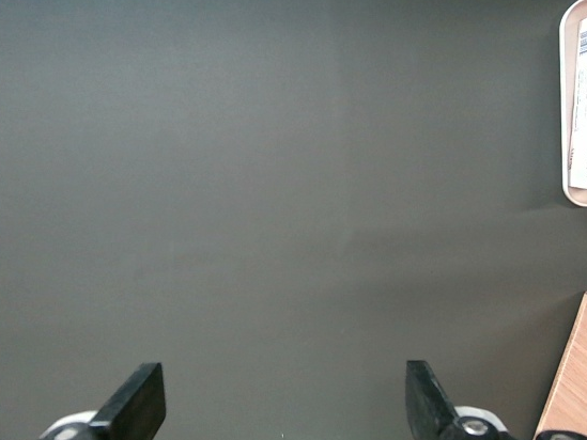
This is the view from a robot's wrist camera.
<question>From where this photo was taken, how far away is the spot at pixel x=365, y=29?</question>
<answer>about 20.3 in</answer>
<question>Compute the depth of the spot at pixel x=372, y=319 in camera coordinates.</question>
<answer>about 23.2 in</answer>
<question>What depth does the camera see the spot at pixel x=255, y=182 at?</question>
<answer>about 22.1 in</answer>
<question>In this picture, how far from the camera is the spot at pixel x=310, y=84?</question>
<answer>about 21.0 in</answer>
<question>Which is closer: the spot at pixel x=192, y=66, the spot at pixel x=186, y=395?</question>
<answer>the spot at pixel x=192, y=66</answer>
